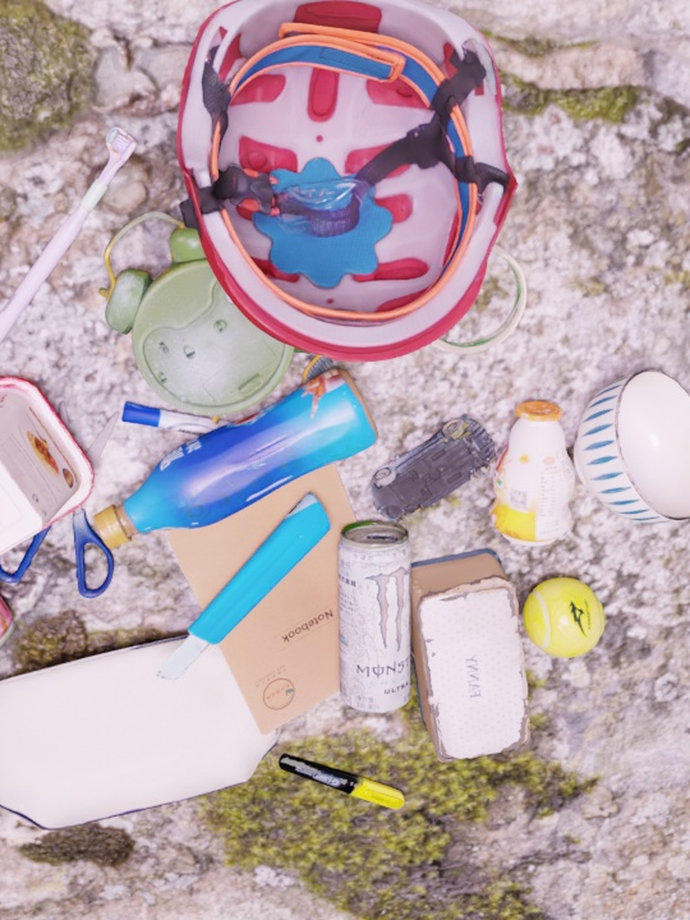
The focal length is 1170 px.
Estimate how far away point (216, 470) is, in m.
0.84
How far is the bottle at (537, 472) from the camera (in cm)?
91.3
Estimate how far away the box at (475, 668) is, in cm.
97.8
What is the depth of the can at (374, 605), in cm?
94.2
